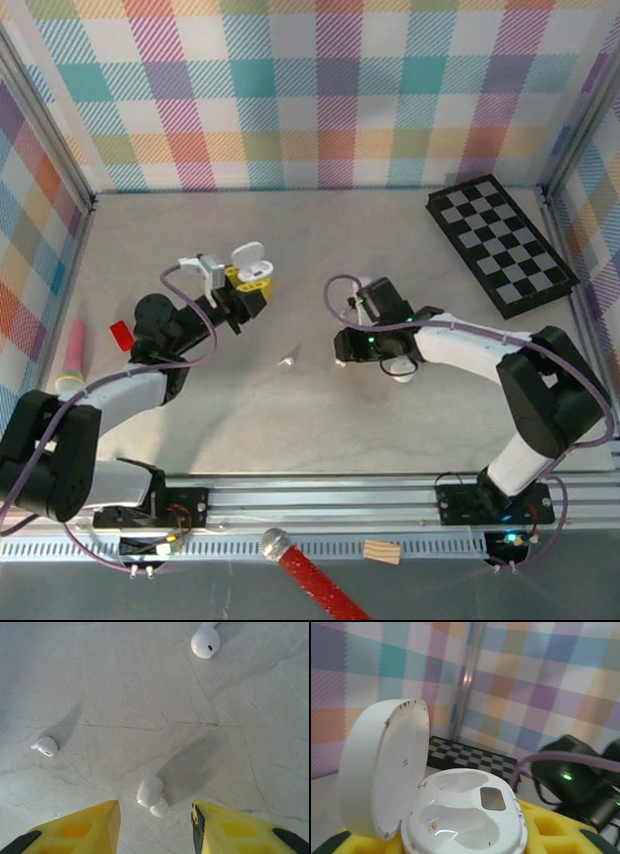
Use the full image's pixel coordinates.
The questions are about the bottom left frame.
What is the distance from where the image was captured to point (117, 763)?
0.474 feet

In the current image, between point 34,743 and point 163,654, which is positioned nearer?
point 163,654

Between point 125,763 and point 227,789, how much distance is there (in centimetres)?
7.2

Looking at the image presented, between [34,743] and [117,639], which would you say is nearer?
[117,639]

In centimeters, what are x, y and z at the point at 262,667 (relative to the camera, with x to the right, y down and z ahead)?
(6.1, -3.9, 10.5)

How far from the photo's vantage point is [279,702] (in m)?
0.102

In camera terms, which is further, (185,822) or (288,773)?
(185,822)

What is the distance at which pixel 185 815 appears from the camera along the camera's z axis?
0.126 m

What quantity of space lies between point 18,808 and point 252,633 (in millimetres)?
251

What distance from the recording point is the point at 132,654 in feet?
0.443

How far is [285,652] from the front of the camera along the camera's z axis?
0.328 ft

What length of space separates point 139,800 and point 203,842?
6.4 centimetres

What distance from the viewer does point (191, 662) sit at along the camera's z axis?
0.120 meters

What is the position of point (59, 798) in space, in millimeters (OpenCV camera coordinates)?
(-84, 54, 171)

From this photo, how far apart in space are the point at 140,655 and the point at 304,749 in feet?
0.375

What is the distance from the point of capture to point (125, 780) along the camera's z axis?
0.467 feet

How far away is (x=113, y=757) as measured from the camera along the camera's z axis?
146mm

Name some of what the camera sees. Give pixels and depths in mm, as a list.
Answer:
- white earbud (150, 792): 129 mm
